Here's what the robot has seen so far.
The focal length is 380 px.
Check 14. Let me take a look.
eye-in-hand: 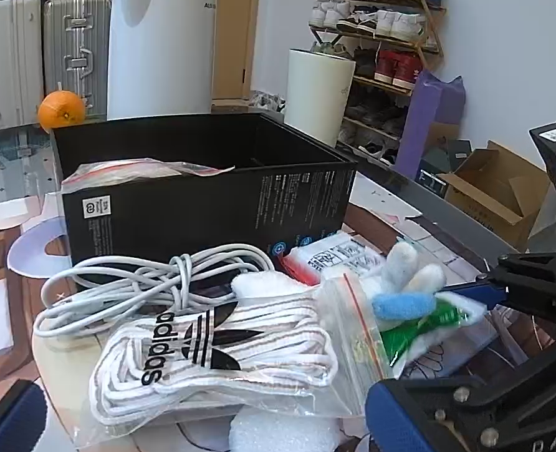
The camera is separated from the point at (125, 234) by 0.174 metres.
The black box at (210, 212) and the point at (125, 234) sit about 0.047 metres from each other.
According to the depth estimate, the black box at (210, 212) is 0.200 metres from the camera.
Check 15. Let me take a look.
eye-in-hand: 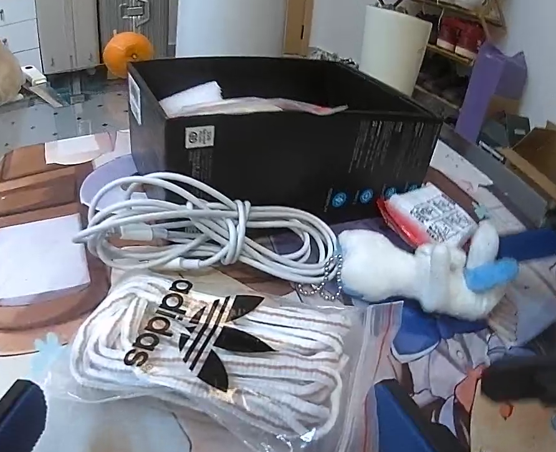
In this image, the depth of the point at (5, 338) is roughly 0.130 metres.
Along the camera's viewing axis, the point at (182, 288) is 0.141 metres out.
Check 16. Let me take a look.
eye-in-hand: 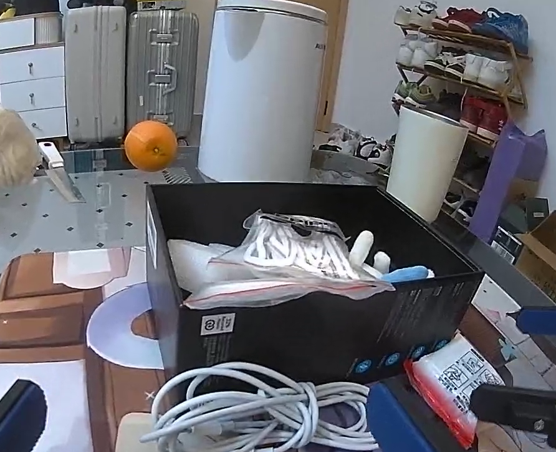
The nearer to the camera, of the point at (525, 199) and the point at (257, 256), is the point at (257, 256).
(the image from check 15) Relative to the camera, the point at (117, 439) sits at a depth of 0.110 metres.
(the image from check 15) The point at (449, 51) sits 1.407 metres from the camera.
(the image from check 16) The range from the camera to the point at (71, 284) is 0.235 metres.
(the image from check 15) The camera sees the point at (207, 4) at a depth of 0.394 metres.
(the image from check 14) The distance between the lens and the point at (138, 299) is 0.160 metres.
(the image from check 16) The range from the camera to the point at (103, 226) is 0.315 metres.
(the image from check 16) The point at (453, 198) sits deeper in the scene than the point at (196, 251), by 1.484 metres.
